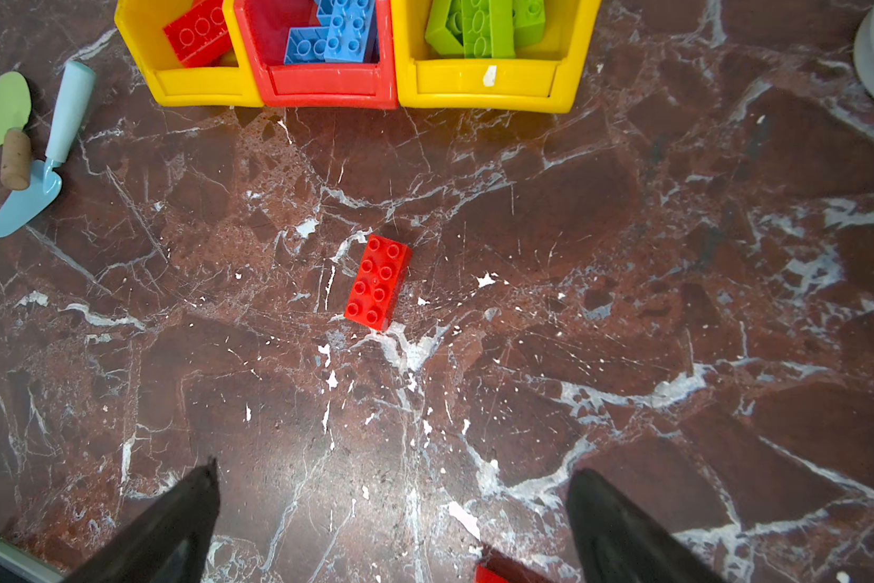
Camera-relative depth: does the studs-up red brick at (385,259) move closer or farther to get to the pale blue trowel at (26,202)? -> Farther
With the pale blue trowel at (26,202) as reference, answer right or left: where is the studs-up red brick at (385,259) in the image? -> Right
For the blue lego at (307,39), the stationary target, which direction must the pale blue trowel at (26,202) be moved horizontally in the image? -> Right
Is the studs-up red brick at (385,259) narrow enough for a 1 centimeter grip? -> Nope
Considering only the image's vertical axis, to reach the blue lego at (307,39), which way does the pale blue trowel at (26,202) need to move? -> Up
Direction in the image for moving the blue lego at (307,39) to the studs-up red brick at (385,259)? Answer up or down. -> Down
